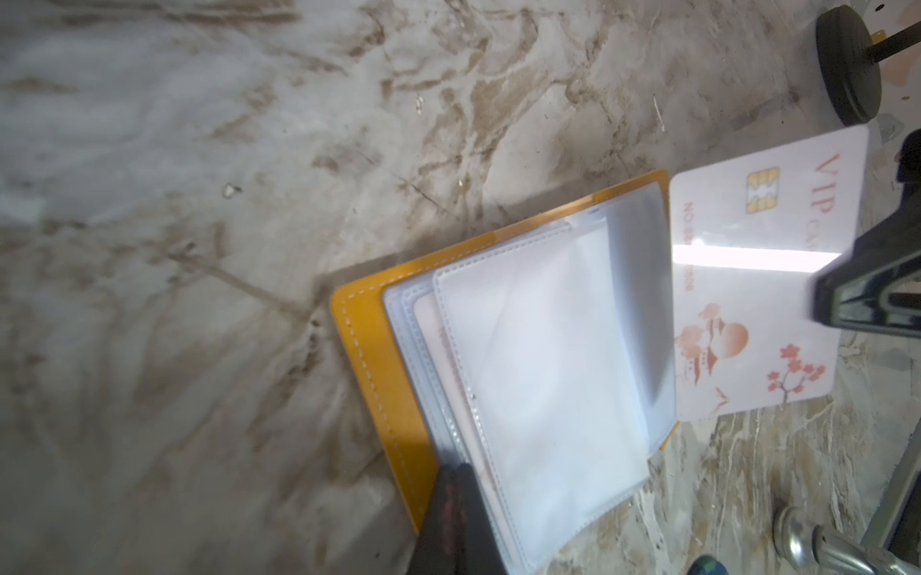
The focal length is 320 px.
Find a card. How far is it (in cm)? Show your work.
Pixel: (762, 220)
Edges: (767, 149), (777, 403)
Size in pixels = sqrt((777 - 767)^2 + (403 - 149)^2) = 254 px
Actual size: about 8.5 cm
Depth = focal length * actual size / size in pixels = 320 * 8.5 / 254 = 10.7 cm
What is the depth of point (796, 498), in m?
0.206
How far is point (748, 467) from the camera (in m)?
0.183
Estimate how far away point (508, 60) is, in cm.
13.1
